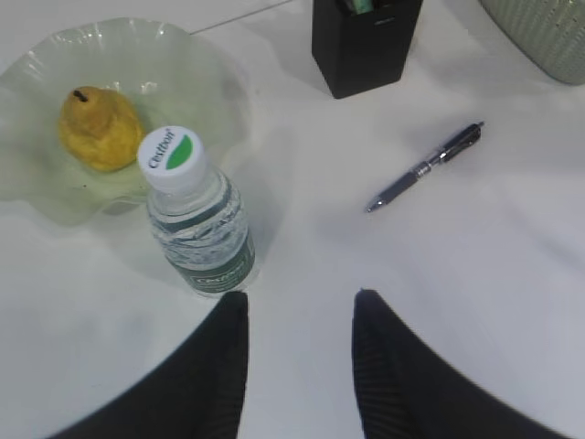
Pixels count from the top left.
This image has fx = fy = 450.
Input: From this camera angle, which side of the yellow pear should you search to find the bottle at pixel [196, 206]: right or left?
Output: right
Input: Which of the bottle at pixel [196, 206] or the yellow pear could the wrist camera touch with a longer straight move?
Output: the yellow pear
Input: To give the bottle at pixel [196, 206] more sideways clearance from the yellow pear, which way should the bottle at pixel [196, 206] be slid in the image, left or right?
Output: right
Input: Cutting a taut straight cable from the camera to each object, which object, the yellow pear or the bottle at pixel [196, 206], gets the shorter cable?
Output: the bottle
